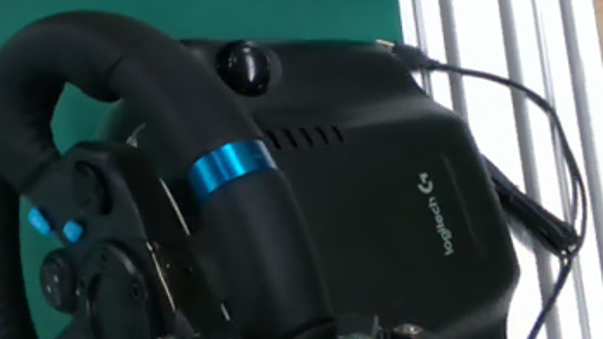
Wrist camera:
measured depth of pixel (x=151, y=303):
30.5 centimeters
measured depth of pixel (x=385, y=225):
39.9 centimeters
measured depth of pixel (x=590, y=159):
51.2 centimeters
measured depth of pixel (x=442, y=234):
42.1 centimeters
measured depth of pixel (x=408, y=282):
39.8 centimeters
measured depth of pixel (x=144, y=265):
30.7 centimeters
